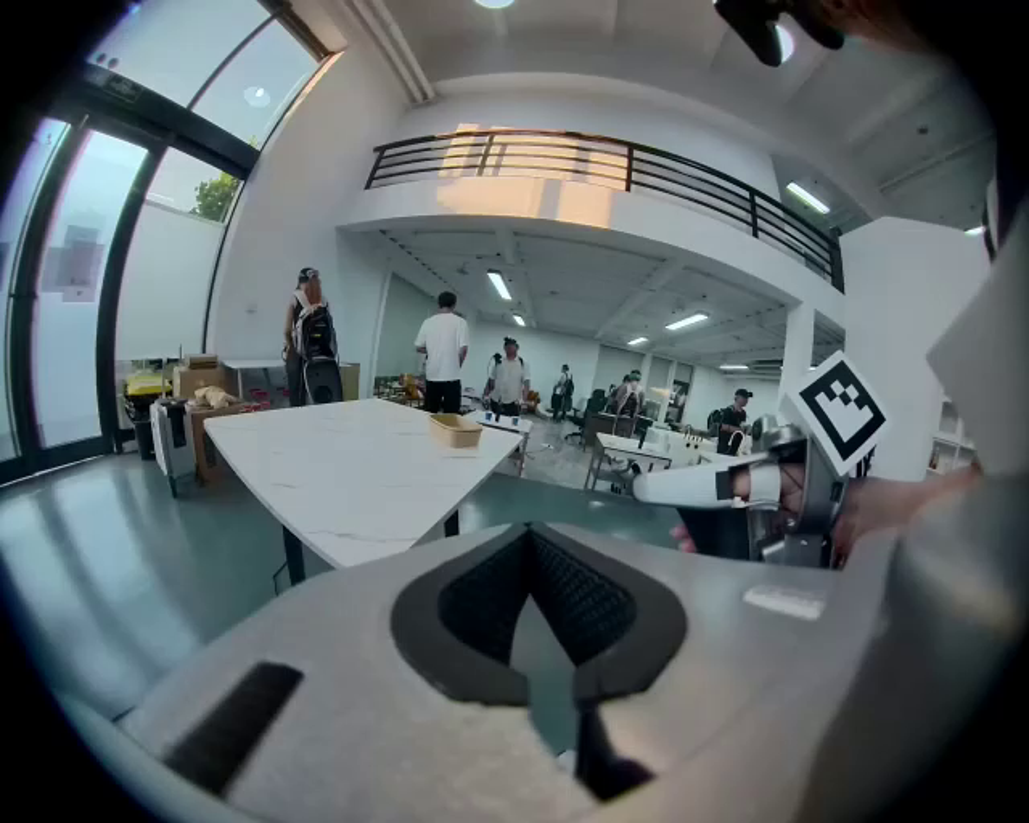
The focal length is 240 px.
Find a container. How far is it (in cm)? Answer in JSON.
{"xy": [452, 429], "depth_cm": 63.0}
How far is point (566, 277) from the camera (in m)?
3.734
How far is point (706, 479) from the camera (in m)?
0.138
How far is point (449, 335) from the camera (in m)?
2.306
